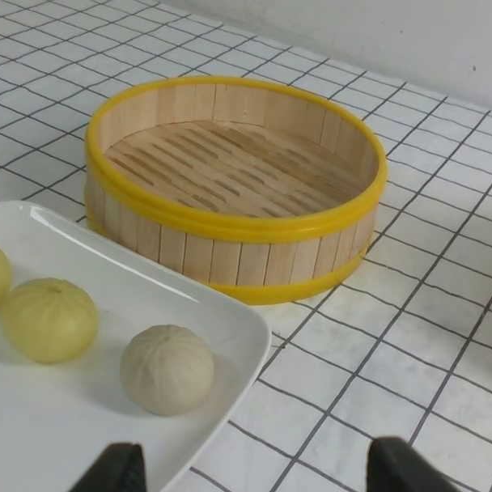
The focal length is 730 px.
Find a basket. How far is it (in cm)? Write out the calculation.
Pixel: (237, 167)
Endpoints: (94, 115), (370, 239)
Size in the image = sqrt((370 - 94)^2 + (239 - 115)^2) = 303 px
True size ≈ 22.4 cm
Depth = focal length * true size / size in the image = 730 * 22.4 / 303 = 54.0 cm
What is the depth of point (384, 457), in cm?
10.7
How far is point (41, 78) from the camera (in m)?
0.757
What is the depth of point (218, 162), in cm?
58.6
